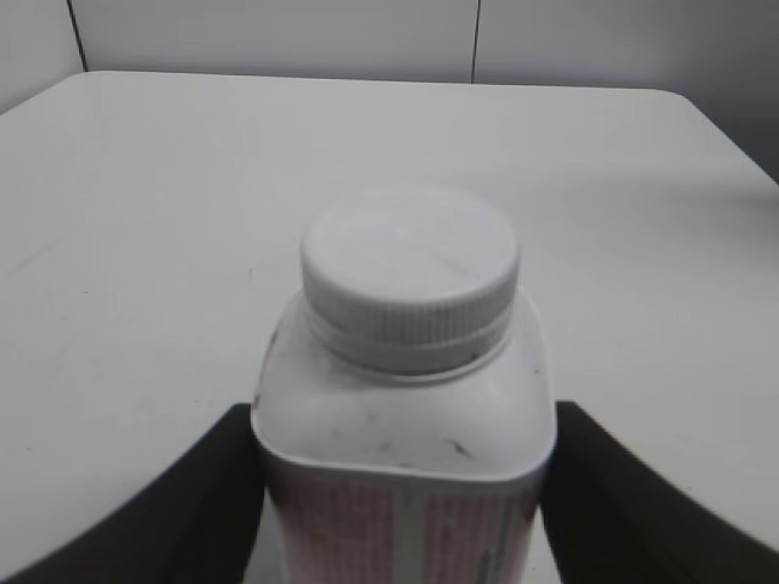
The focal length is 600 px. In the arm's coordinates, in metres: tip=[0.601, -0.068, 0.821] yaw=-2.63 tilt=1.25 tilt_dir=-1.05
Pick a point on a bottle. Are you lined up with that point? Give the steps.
Bottle: pixel (402, 420)
Going straight down, the gripper lands at: (401, 429)
Gap right in the image ≈ 0.000 m
Gap up in the image ≈ -0.014 m
Image right, in the arm's axes = (cos(yaw), sin(yaw)) = (cos(-2.63), sin(-2.63)) = (-0.872, -0.490)
Image up, in the arm's axes = (-sin(yaw), cos(yaw)) = (0.490, -0.872)
Move = gap right × image right + gap up × image up = 0.000 × (-0.872, -0.490) + (-0.014) × (0.490, -0.872) = (-0.007, 0.012) m
Goal = tip + move = (0.601, -0.068) + (-0.007, 0.012) = (0.594, -0.056) m
Distance to move = √((-0.007)² + 0.012²) = 0.014 m
Lined up (within 0.02 m)? 0.014 < 0.02, so yes
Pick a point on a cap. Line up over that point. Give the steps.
Cap: pixel (410, 274)
Going straight down, the gripper lands at: (401, 429)
Gap right in the image ≈ 0.002 m
Gap up in the image ≈ -0.001 m
Image right, in the arm's axes = (cos(yaw), sin(yaw)) = (cos(-2.63), sin(-2.63)) = (-0.872, -0.490)
Image up, in the arm's axes = (-sin(yaw), cos(yaw)) = (0.490, -0.872)
Move = gap right × image right + gap up × image up = 0.002 × (-0.872, -0.490) + (-0.001) × (0.490, -0.872) = (-0.002, 0.000) m
Goal = tip + move = (0.601, -0.068) + (-0.002, 0.000) = (0.599, -0.068) m
Distance to move = √((-0.002)² + 0.000²) = 0.002 m
Lined up before the move (within 0.02 m)? 0.002 < 0.02, so yes
